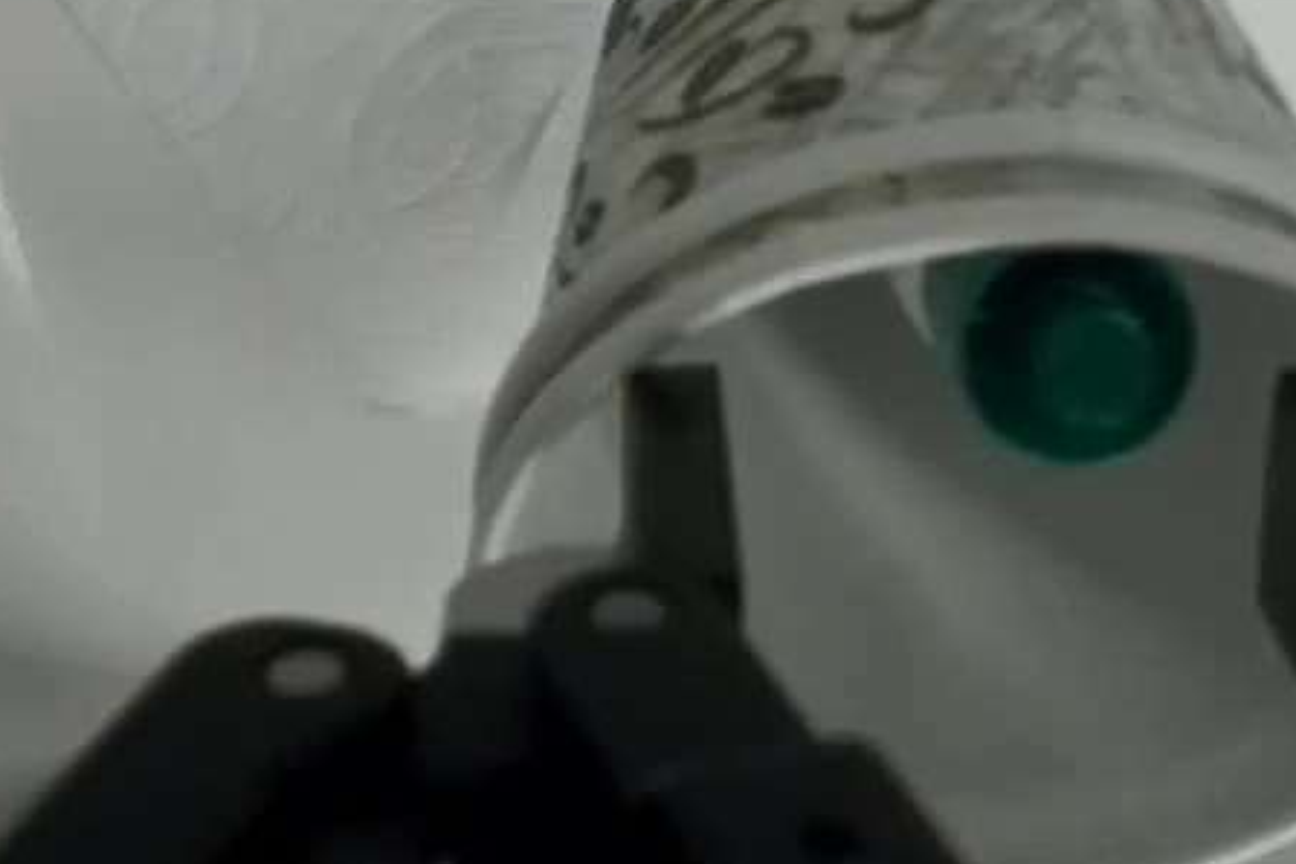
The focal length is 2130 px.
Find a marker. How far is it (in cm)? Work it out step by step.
Location: (1074, 355)
Edge pixels: (949, 359), (1195, 359)
Apparent size = 1195 − 949 = 246 px
Real size ≈ 2.1 cm
Distance = focal length × real size / apparent size = 2130 × 2.1 / 246 = 18.2 cm
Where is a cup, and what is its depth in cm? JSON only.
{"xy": [903, 21], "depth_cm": 17.9}
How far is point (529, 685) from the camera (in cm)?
12.1
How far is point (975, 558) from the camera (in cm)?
23.0
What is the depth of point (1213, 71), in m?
0.179
